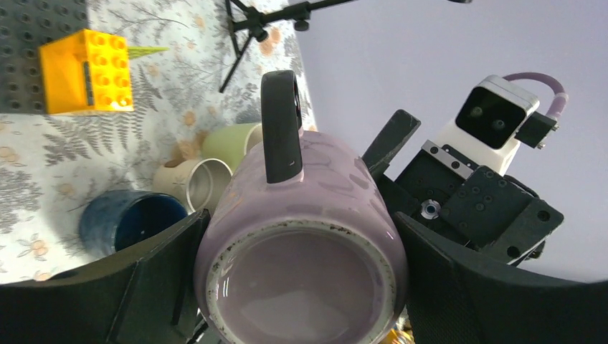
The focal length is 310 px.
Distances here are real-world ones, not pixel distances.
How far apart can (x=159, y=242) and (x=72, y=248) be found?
12.63 inches

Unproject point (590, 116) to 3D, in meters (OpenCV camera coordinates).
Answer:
(0.512, -0.106, 0.548)

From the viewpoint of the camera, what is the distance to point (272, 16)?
1.496ft

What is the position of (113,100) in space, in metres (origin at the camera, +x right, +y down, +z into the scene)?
(-0.165, -0.064, 0.263)

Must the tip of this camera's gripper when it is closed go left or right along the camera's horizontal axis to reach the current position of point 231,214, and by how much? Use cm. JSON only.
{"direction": "left", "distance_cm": 2.3}

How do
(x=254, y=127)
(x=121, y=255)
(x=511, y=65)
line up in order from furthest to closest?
(x=511, y=65) → (x=254, y=127) → (x=121, y=255)

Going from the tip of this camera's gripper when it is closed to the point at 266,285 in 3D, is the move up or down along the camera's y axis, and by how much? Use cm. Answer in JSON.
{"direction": "down", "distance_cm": 2.1}

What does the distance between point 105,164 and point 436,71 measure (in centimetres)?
60.9

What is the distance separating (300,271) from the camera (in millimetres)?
109

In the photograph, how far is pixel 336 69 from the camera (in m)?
0.734

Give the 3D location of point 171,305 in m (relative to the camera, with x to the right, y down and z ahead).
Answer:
(-0.043, 0.042, 0.098)

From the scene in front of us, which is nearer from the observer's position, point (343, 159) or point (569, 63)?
point (343, 159)

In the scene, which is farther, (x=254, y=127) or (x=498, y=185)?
(x=254, y=127)

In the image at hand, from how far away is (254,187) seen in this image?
111 millimetres

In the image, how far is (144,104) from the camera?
1.295 ft

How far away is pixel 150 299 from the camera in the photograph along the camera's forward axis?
85 millimetres

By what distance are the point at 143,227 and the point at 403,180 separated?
32.7 centimetres

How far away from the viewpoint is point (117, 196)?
33.2 centimetres

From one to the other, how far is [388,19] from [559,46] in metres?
0.299

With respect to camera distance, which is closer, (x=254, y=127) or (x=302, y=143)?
(x=302, y=143)

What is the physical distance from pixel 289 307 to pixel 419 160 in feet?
0.620

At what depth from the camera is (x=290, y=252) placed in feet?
0.350

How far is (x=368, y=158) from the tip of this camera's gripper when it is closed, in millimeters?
102

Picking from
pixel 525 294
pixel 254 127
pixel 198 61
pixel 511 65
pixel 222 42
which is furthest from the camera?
pixel 511 65

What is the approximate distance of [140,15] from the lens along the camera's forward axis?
0.384m

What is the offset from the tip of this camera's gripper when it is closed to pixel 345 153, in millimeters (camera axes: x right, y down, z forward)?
(21, -29, 1)

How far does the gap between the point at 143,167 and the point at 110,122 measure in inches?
2.61
